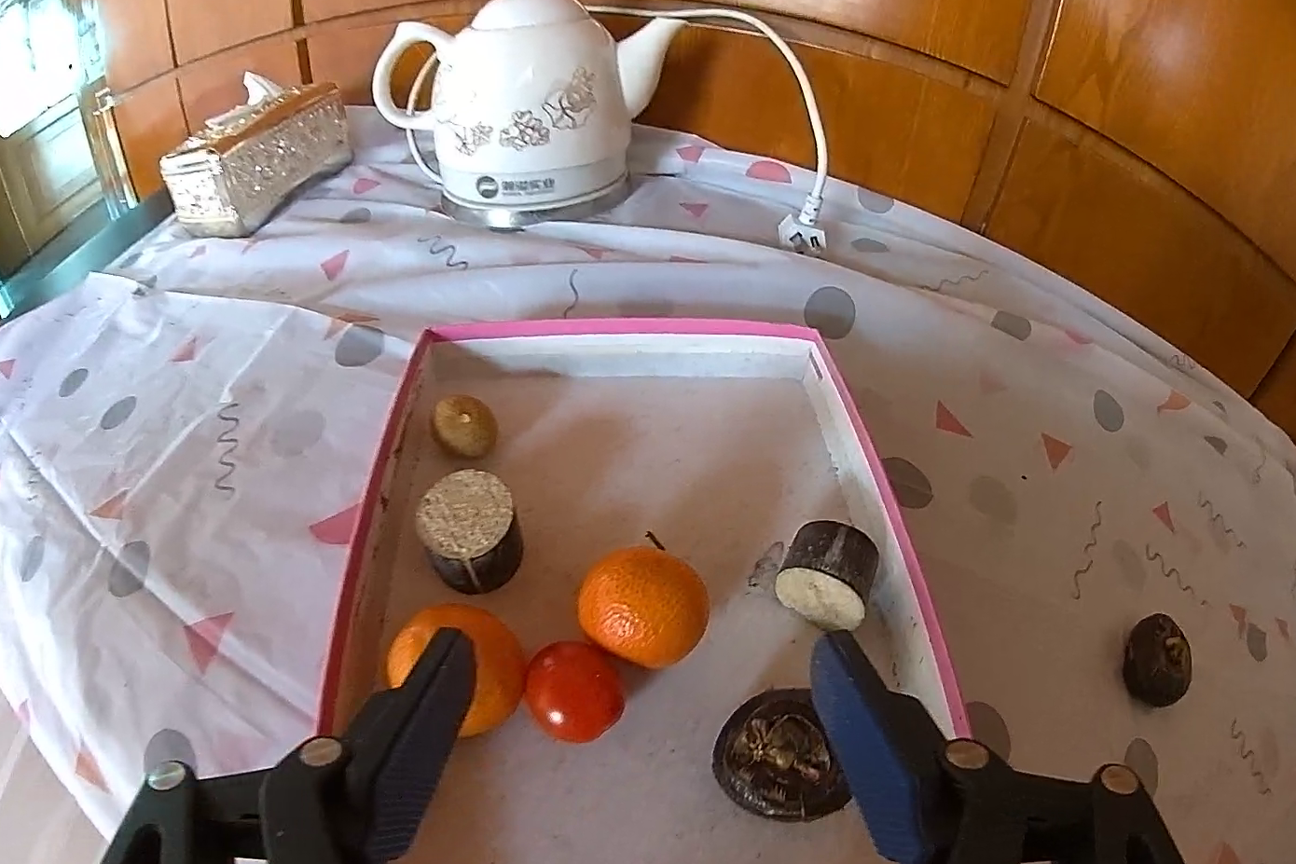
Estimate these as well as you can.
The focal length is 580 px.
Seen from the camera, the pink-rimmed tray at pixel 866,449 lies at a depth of 8.4 in.
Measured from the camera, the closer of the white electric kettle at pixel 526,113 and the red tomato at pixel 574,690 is the red tomato.
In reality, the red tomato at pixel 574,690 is 1.1 in wide.
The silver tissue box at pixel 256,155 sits 14.1 in from the camera.
